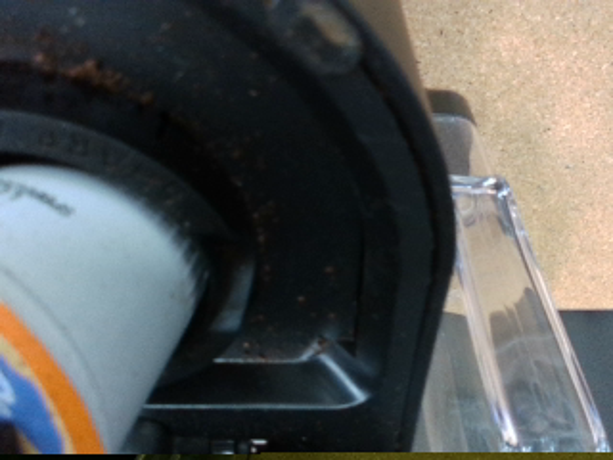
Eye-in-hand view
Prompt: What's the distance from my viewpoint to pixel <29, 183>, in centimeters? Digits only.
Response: 7.4

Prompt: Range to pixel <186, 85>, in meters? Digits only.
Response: 0.075

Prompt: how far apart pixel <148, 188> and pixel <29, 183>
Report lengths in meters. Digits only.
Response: 0.014

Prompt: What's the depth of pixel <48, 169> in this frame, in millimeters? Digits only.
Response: 76

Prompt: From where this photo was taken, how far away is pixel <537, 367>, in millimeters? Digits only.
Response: 170

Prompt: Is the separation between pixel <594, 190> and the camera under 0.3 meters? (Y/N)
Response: N

